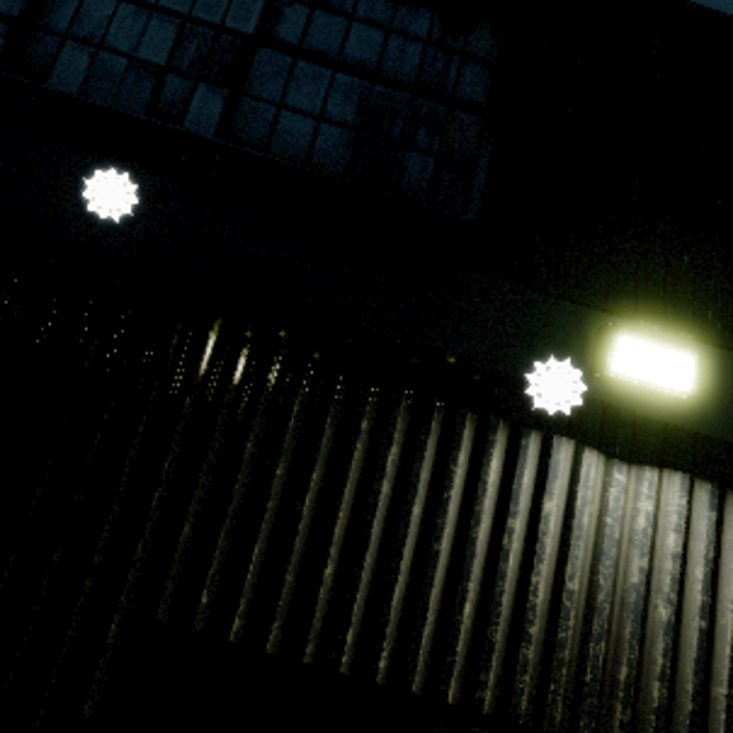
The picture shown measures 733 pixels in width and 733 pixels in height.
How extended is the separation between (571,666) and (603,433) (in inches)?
42.4

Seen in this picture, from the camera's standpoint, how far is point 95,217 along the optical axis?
374 centimetres

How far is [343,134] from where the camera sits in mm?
4233

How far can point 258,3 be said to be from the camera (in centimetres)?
428

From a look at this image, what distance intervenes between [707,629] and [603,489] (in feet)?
2.55

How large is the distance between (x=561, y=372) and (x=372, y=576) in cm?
187

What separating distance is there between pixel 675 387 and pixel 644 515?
0.65 metres

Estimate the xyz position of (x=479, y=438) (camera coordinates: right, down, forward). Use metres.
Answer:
(0.54, 0.33, 3.93)

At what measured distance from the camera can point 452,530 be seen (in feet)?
12.5

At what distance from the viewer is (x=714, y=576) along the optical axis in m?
4.04

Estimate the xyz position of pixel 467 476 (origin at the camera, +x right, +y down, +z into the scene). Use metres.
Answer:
(0.47, 0.51, 3.88)

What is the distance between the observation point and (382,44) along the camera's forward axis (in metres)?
4.38

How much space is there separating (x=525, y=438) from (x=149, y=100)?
2664mm

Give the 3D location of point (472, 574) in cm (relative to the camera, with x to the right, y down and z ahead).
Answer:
(48, 93, 381)

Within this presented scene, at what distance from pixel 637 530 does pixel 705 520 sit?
369 mm

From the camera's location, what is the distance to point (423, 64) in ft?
14.5

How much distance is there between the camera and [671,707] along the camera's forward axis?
388cm

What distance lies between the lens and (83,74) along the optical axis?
400cm
